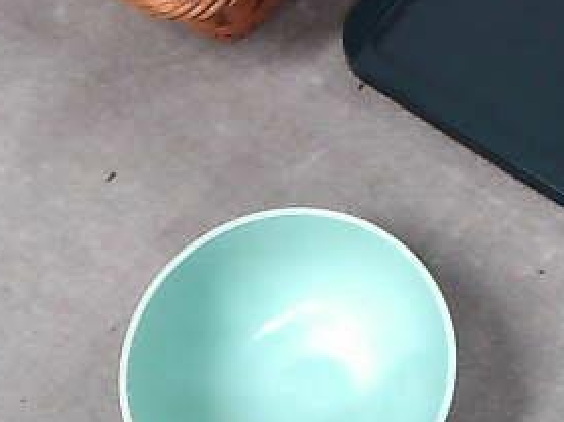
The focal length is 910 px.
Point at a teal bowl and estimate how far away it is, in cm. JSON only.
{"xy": [291, 370], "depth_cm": 37.4}
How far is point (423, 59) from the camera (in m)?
0.405
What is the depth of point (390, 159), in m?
0.397
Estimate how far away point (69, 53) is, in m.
0.459
